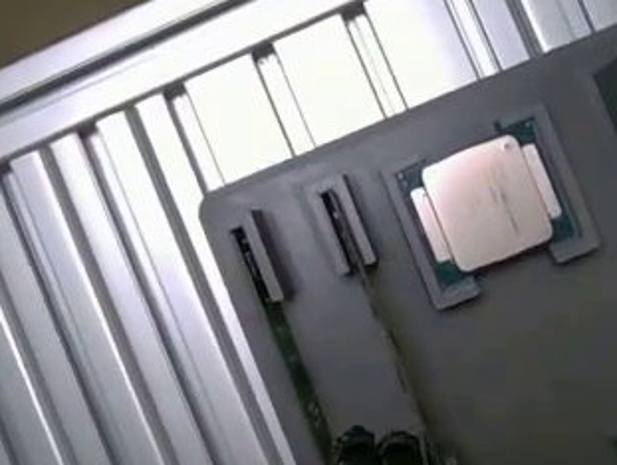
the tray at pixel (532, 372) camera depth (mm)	294
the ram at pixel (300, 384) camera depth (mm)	302
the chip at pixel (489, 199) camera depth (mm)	285
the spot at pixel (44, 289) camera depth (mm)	321
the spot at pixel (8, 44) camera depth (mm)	1158
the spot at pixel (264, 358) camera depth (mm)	306
